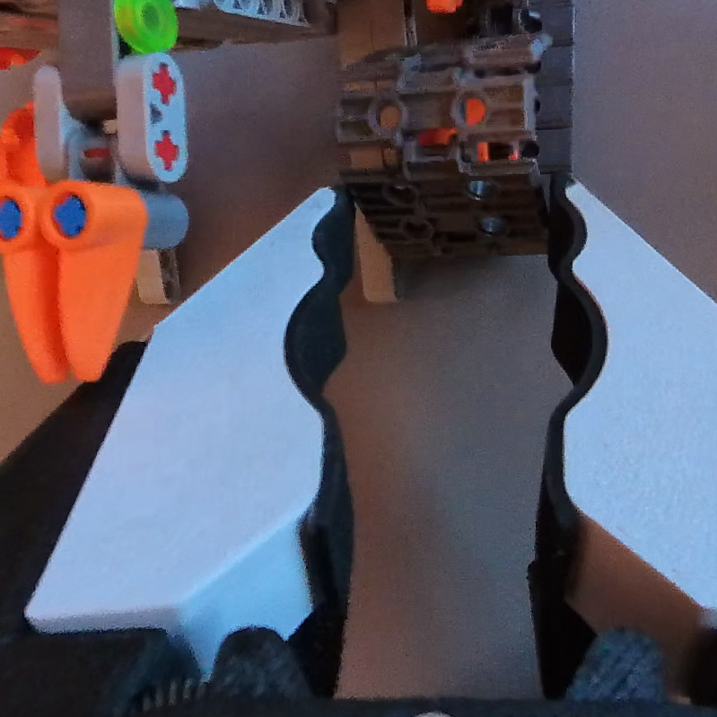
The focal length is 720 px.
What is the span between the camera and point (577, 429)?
8.0 centimetres

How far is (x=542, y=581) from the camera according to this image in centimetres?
15.6

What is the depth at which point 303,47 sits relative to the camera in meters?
0.21

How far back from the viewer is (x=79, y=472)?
8.3 centimetres

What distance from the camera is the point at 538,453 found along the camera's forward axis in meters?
0.16

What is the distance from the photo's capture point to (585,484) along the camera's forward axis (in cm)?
7.4

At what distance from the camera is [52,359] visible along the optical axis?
87mm

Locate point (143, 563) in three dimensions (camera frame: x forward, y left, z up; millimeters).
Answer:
(74, 19, -18)

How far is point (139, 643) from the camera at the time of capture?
6.9 centimetres

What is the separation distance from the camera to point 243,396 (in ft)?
0.29
